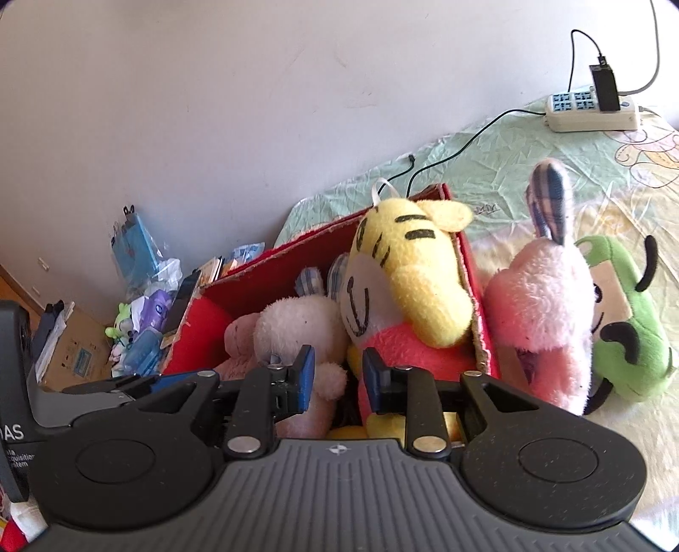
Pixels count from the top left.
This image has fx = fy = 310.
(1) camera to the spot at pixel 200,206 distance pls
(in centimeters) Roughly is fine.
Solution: 76 centimeters
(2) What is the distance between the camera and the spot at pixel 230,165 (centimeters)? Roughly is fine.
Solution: 66 centimeters
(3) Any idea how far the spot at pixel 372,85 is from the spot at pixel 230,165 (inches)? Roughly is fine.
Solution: 14 inches
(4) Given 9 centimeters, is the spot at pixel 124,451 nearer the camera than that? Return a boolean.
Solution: True
